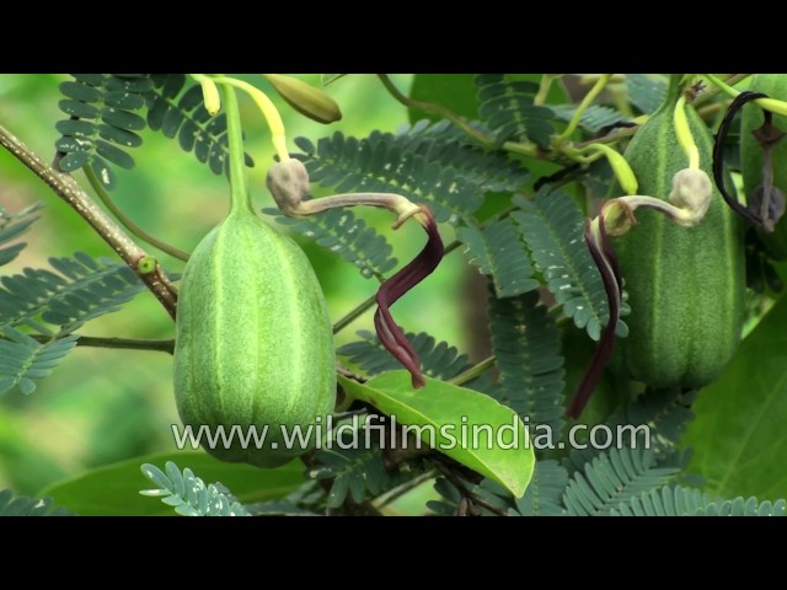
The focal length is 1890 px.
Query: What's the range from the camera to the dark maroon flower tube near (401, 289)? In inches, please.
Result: Estimated at 10.8 inches.
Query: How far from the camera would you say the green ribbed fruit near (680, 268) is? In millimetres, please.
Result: 308 millimetres.
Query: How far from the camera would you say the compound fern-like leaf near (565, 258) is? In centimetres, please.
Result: Estimated at 31.7 centimetres.
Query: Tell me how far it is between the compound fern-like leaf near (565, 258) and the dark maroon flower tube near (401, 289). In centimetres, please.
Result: 5.1 centimetres or so.
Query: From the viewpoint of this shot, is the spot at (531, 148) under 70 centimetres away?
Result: Yep
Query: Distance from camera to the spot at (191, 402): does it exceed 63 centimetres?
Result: Nope
